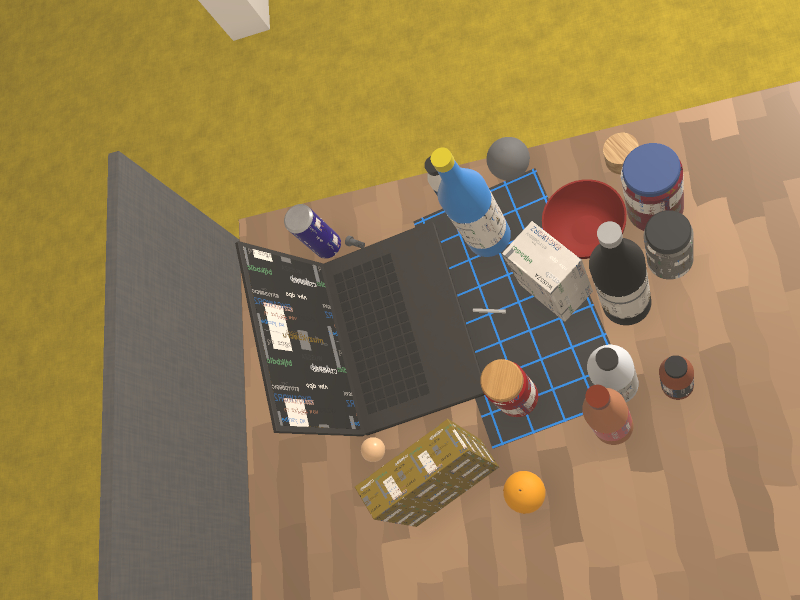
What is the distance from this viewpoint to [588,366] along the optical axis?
3.919ft

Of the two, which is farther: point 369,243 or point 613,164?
point 369,243

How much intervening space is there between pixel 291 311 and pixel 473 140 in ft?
4.35

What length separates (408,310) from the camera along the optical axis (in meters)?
1.43

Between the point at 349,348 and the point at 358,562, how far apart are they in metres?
0.35

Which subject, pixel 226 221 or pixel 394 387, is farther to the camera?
pixel 226 221

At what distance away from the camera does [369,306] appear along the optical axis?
1.46 meters

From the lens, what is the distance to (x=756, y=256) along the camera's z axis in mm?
1286

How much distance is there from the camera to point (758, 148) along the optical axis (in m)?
1.33

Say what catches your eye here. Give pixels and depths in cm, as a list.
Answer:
- bottle [613,370]: 115.6 cm
- jar [509,388]: 121.1 cm

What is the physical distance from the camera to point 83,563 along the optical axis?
99.97 inches

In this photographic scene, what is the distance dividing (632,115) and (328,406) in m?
1.49

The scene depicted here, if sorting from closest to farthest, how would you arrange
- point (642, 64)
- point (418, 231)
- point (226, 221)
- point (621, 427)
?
1. point (621, 427)
2. point (418, 231)
3. point (642, 64)
4. point (226, 221)

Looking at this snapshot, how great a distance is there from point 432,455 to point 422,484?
4.1 centimetres

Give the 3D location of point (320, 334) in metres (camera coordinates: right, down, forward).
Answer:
(-0.134, 0.058, 1.415)

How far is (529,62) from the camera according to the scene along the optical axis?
256.3 cm

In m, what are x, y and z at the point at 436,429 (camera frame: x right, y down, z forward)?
(0.050, 0.179, 1.158)

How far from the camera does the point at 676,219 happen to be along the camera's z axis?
1.21 meters
